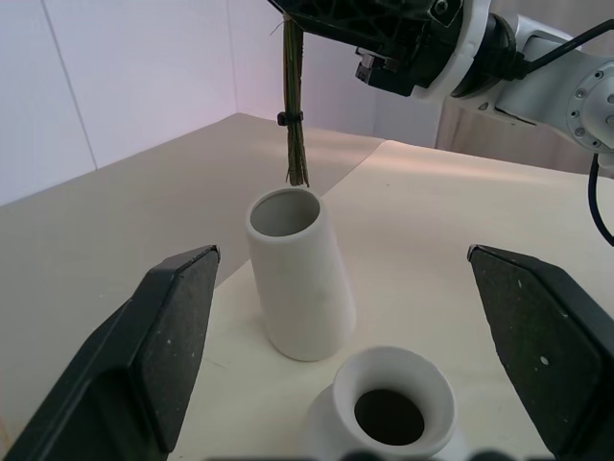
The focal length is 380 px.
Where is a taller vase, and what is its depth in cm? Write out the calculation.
Location: (308, 306)
Endpoints: (279, 189), (321, 359)
Span in the image = sqrt((321 - 279)^2 + (359 - 189)^2) = 175 px
True span ≈ 14.0 cm
Depth = focal length * true span / span in the image = 380 * 14.0 / 175 = 30.4 cm
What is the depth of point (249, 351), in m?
0.321
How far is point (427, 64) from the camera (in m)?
0.202
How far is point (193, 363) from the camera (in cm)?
8.0
